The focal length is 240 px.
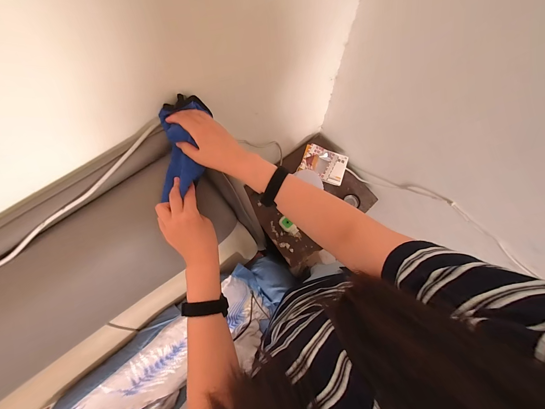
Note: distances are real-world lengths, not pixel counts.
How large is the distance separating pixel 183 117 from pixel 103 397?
0.905 meters

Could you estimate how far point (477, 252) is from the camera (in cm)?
83.0

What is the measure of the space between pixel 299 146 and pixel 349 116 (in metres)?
0.266

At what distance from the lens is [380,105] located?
78.2 centimetres

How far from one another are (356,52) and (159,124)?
1.988 ft

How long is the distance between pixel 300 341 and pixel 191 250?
0.238 meters

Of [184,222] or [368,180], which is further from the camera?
[368,180]

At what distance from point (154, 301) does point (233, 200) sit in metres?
0.486

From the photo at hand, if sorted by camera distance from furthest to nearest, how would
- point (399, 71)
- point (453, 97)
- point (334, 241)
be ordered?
point (399, 71), point (453, 97), point (334, 241)

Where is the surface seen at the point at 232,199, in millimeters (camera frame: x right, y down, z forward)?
(-97, -12, 581)

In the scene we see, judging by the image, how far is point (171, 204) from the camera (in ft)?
1.415

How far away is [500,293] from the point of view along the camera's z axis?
0.180m

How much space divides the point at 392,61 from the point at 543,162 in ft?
1.294

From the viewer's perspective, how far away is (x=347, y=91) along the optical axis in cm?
86.6

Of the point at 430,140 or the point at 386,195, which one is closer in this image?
the point at 430,140

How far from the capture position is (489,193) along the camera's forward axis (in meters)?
0.657

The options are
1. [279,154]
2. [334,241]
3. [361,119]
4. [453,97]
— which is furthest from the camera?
[279,154]

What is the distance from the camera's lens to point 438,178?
764 millimetres

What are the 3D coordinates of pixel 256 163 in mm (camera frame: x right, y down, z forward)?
(-29, -73, 431)

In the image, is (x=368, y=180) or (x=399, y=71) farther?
(x=368, y=180)

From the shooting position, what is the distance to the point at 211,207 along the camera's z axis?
561mm

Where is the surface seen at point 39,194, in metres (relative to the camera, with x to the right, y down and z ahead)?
(-0.436, -0.020, 0.450)

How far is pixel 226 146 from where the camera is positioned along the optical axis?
1.431ft
